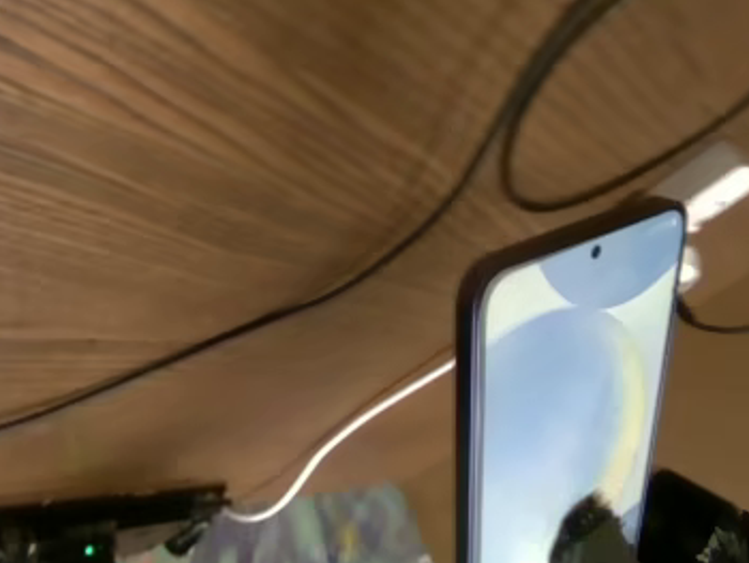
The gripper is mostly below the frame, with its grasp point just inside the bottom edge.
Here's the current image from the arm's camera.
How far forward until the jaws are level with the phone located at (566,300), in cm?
About 6.7 cm
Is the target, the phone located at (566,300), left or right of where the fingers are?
Right
